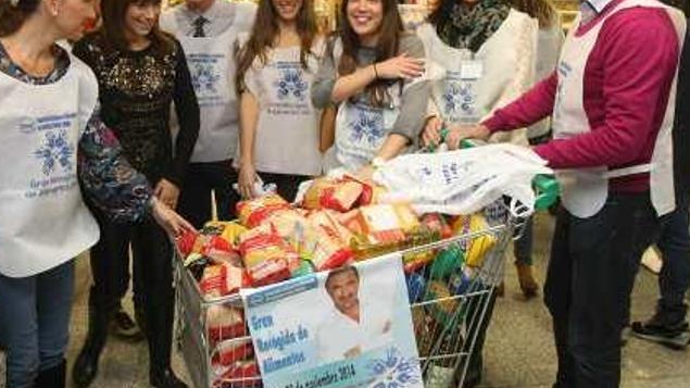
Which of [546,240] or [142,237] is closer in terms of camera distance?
[142,237]

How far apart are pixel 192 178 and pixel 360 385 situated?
145 centimetres

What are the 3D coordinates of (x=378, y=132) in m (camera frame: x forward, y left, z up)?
(2.84, -0.11, 0.20)

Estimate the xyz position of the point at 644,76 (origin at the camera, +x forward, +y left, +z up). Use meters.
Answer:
(2.16, -0.72, 0.28)

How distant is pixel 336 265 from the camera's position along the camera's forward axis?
197 cm

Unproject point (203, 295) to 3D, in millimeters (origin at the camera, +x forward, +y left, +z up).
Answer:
(1920, 313, -224)

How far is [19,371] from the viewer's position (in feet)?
7.43

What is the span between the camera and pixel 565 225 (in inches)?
104

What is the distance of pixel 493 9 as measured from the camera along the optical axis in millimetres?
3045

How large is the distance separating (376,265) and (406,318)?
0.54 ft

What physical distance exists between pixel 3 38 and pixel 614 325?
1.78 meters

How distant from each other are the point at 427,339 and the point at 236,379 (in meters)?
0.50

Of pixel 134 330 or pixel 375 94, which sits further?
pixel 134 330

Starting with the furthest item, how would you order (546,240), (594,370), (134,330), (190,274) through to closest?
(546,240) > (134,330) > (594,370) > (190,274)

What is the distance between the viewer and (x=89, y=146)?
232 cm

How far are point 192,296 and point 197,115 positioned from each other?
1123 millimetres

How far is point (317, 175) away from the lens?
317cm

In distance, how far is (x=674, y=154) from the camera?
9.94ft

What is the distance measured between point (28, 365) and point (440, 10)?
187 centimetres

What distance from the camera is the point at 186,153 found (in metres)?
2.98

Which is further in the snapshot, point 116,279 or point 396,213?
point 116,279

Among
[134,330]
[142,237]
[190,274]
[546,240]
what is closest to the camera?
[190,274]

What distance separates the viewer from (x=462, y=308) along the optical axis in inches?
85.4
